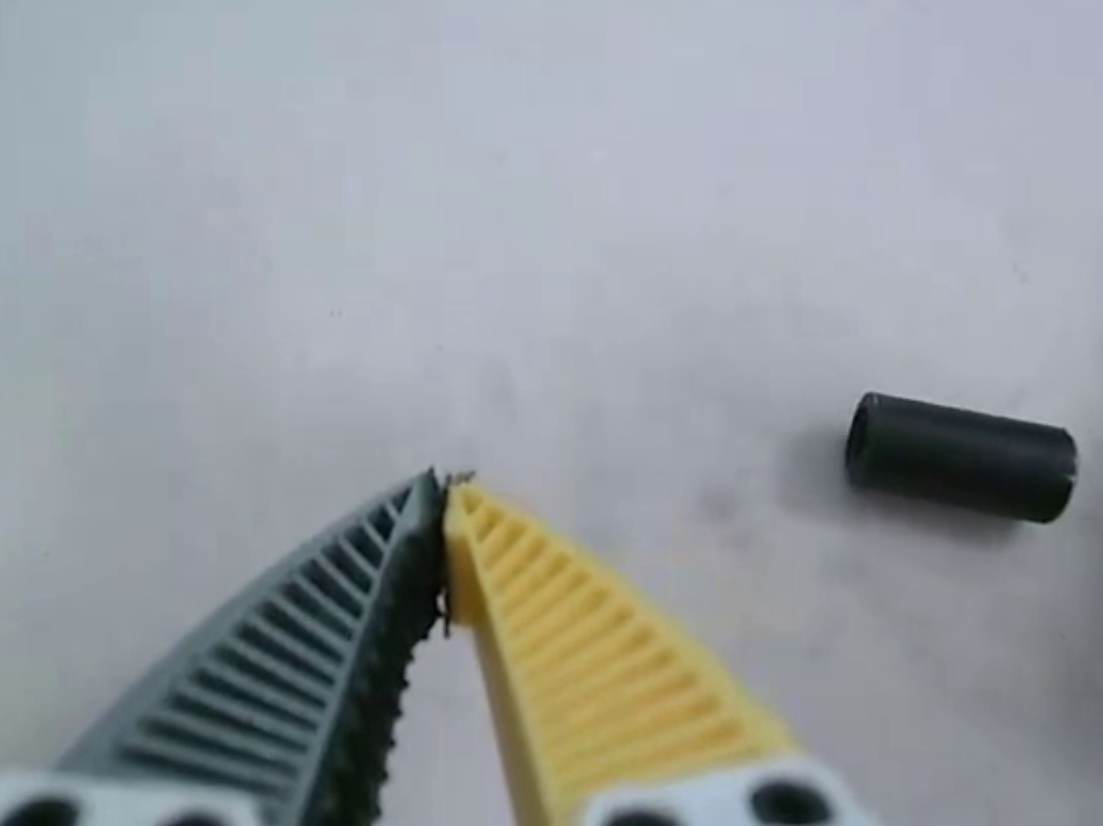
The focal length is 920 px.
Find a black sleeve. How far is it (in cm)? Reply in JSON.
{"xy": [959, 452], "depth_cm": 16.0}
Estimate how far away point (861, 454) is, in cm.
16.4
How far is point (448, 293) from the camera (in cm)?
20.3
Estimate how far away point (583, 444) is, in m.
0.183
